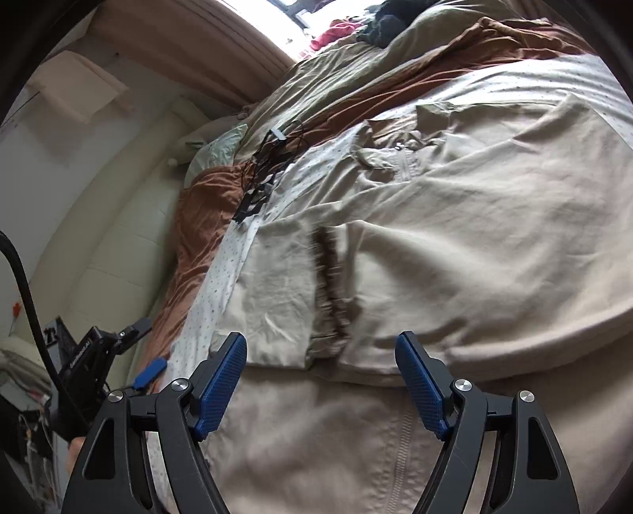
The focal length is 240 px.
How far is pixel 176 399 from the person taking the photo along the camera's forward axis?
0.209ft

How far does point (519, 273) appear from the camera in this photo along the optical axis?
0.403 ft

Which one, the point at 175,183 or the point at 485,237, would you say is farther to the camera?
the point at 175,183

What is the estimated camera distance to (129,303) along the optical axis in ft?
2.428

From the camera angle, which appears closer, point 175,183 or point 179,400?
point 179,400

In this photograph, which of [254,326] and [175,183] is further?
[175,183]

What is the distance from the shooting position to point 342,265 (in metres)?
0.239

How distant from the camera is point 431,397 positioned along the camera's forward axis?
0.234 feet

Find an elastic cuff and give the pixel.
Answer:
(332, 293)

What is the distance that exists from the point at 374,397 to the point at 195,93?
1739mm

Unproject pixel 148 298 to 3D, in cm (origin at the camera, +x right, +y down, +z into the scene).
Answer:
(-69.6, 11.0, 81.4)

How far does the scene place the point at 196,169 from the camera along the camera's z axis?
0.872m

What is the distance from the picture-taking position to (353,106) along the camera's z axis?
0.489 m

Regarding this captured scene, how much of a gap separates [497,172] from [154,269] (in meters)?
1.107

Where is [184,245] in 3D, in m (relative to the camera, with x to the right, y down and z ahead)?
(-0.495, -0.096, 0.796)

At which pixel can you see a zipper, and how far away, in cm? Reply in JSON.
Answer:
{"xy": [404, 447], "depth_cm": 12.4}

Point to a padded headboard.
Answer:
(103,222)

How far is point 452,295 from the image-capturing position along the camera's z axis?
0.155 metres

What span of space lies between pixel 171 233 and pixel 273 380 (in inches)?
38.55

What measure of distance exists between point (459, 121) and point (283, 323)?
0.362 meters

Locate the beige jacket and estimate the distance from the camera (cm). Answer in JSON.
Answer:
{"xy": [455, 253], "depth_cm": 17.3}
